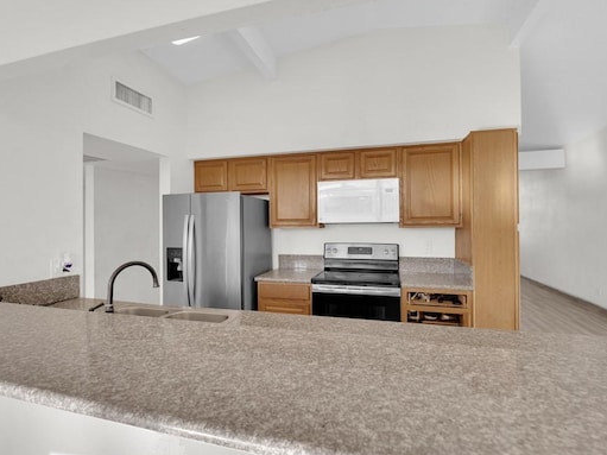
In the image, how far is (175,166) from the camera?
343 cm

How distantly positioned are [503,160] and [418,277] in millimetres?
1218

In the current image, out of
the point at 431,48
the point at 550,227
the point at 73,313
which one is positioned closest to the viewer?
the point at 73,313

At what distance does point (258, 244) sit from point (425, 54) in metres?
2.47

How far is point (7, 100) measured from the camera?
1.86 metres

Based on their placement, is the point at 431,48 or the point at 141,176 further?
the point at 141,176

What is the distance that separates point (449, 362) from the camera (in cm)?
72

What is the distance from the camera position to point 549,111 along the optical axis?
4.50 m

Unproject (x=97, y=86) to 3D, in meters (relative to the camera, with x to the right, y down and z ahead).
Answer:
(-1.59, -1.09, 2.46)

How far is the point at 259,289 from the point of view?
10.2ft

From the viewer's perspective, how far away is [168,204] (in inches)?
124

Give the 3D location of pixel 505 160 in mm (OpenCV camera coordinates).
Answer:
(1615, -533, 2570)

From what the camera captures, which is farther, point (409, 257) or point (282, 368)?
point (409, 257)

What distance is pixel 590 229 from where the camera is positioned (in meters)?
5.06

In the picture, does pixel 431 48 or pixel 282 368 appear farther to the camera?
pixel 431 48

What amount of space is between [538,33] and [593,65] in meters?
0.92

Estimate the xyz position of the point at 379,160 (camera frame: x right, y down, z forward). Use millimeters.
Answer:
(755, -662, 3187)

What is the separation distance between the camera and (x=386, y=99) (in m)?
3.15

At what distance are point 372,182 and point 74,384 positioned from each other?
2816 millimetres

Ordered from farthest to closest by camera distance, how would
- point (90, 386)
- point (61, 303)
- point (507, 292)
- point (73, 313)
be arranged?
1. point (507, 292)
2. point (61, 303)
3. point (73, 313)
4. point (90, 386)

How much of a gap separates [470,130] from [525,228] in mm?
5716

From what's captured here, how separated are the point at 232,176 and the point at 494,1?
9.43 ft

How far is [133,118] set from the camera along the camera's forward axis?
284 centimetres
